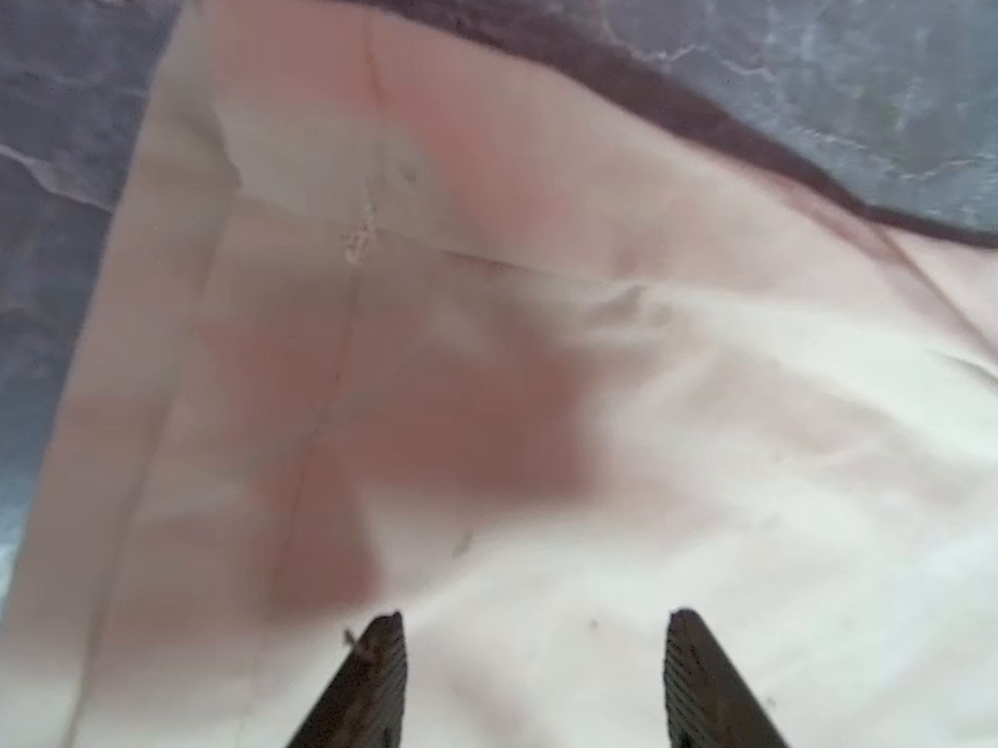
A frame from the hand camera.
### Under 0.76 inches from my fingertips to the beige cloth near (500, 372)? True or false?
False.

